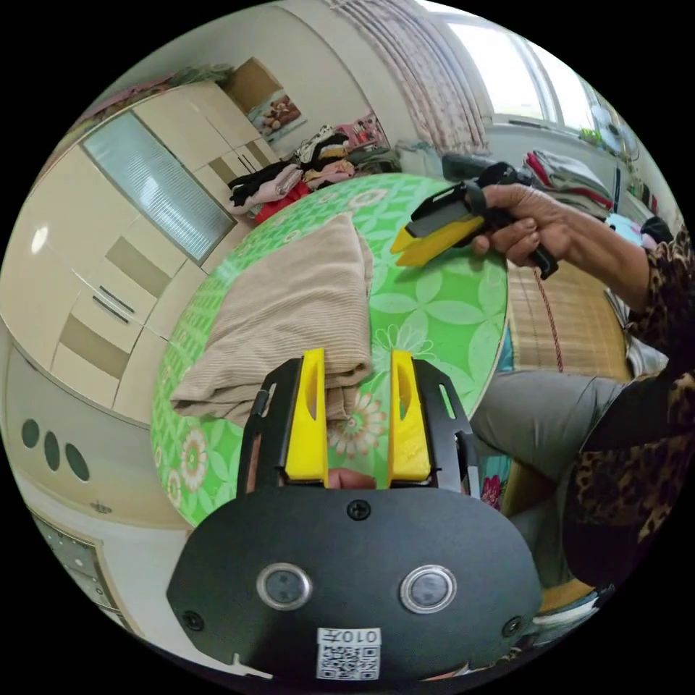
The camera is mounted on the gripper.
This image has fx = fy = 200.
Operator: Camera distance of the worktop located at [434, 305]? [centimeters] Roughly is fine.
Robot: about 22 centimeters
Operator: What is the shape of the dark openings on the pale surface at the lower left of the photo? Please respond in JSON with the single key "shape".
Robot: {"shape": "oval"}
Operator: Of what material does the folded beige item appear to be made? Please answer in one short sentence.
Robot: It appears to be made of ribbed fabric.
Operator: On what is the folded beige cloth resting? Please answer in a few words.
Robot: On the green patterned table
Operator: Estimate how far from the lens the surface at [494, 245] is. [centimeters] Roughly is fine.
Robot: about 20 centimeters
